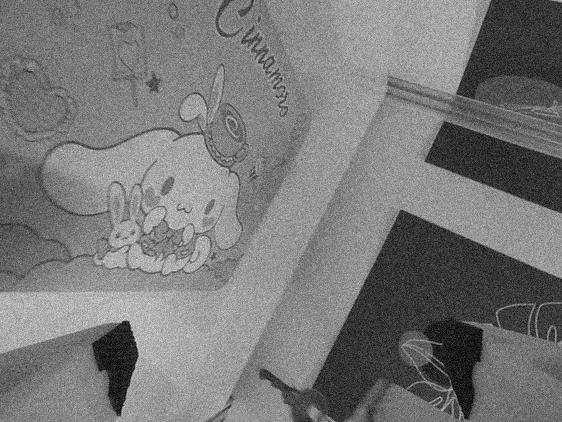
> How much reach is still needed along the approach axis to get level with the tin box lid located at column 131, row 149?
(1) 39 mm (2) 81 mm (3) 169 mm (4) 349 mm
(1)
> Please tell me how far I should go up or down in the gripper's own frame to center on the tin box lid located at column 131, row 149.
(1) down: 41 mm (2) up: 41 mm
(2)
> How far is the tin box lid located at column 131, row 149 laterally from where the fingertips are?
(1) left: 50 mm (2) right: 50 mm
(1)
